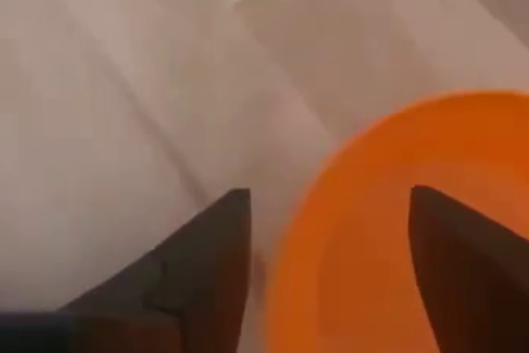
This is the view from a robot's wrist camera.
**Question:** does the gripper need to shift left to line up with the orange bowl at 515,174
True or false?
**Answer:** false

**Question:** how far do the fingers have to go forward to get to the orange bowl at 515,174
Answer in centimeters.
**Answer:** around 6.5 centimeters

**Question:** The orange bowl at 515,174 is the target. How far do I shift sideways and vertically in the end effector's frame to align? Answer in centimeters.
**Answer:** right by 6.9 centimeters, down by 2.3 centimeters

